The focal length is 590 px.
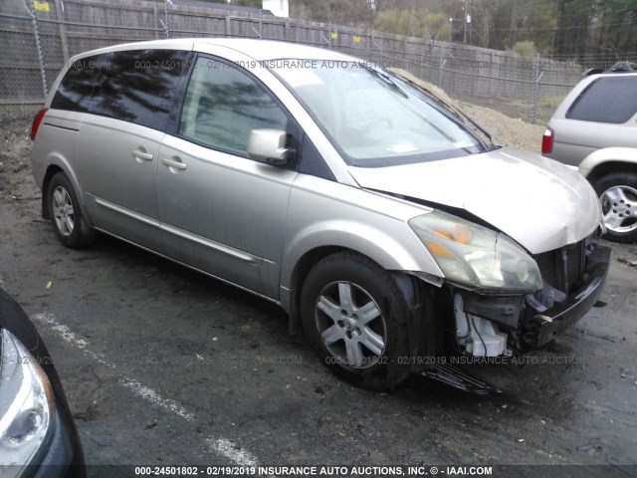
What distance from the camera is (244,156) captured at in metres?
3.67

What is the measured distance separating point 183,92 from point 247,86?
601mm

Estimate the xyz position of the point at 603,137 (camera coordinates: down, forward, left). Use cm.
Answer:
(-109, 635, -306)

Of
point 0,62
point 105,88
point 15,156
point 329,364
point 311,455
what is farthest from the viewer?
point 0,62

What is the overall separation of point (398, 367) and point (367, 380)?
0.77 ft

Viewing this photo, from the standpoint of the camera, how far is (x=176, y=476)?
261 centimetres

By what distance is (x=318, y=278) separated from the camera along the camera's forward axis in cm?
327

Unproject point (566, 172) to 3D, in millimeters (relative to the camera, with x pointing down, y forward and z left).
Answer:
(-428, 3822, -1606)

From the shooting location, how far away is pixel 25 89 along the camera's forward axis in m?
12.0

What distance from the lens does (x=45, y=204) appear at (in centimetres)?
550

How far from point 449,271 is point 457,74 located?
20.4 metres

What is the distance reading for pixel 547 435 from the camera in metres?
2.93

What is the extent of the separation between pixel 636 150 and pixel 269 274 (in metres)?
4.47

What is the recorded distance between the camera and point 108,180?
456 cm

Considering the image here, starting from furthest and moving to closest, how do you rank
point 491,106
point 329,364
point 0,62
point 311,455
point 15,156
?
point 491,106 > point 0,62 > point 15,156 > point 329,364 > point 311,455

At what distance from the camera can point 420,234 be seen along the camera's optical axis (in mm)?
2904

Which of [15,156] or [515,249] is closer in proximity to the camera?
[515,249]

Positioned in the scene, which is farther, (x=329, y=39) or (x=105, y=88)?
(x=329, y=39)

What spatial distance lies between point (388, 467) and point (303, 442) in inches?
16.8

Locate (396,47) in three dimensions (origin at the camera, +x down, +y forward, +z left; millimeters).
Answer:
(-7930, 24469, -3234)

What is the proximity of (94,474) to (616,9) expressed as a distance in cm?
4568

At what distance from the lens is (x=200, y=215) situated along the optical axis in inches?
152

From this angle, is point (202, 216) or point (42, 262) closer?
point (202, 216)
